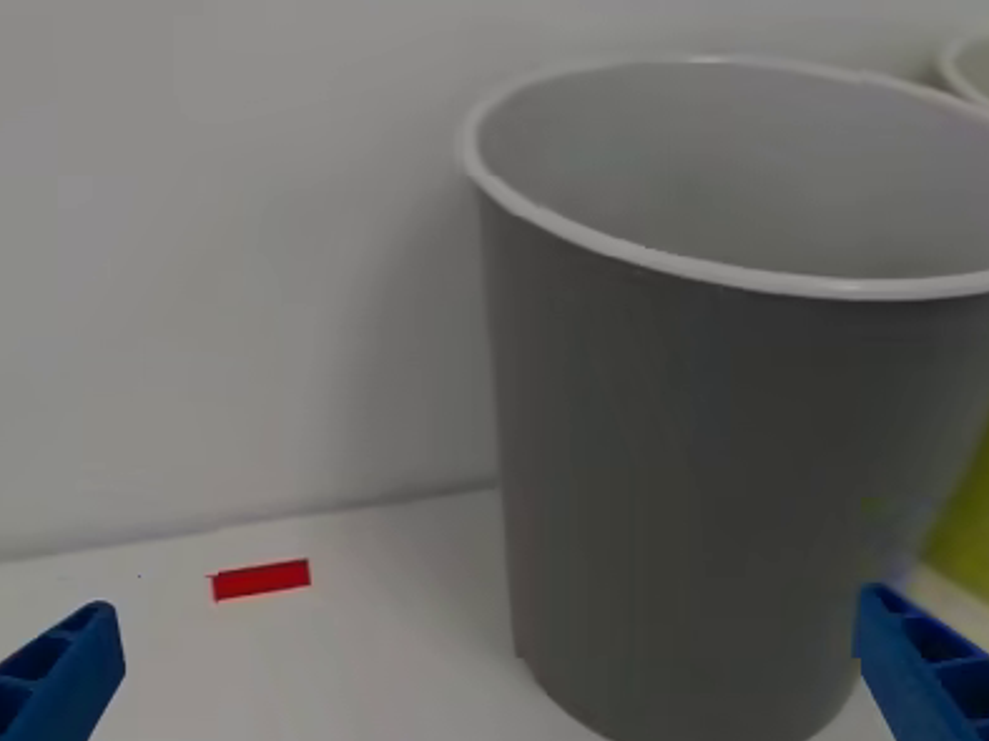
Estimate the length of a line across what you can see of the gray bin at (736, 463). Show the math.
Physical size ≈ 26.7 cm
Edge pixels: (768, 64), (838, 709)
Size in pixels = √((838 − 768)² + (709 − 64)²) = 649 px
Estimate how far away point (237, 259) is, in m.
0.431
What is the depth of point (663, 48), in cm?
43.3
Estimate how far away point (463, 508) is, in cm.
51.5
